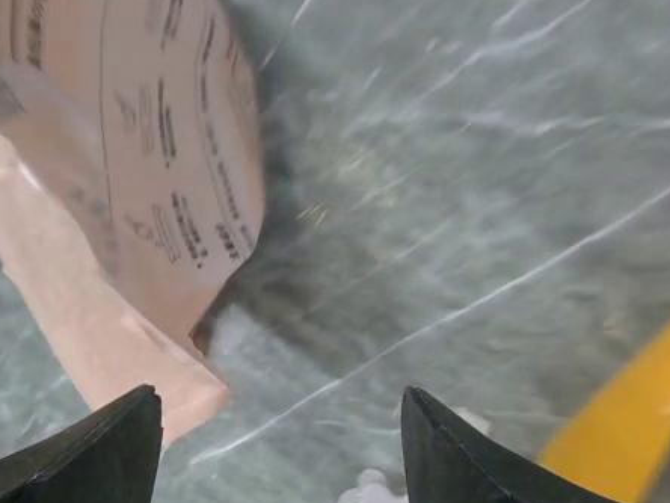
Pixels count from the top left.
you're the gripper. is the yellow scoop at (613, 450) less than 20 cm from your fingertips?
yes
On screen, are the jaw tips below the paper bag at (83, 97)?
Yes.
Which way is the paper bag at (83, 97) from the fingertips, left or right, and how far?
Approximately 2.7 in left.
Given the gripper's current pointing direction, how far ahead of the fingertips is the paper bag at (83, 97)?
About 4.1 in, forward only.
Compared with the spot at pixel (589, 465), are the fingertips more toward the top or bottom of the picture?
The fingertips are closer to the top edge than the spot at pixel (589, 465).
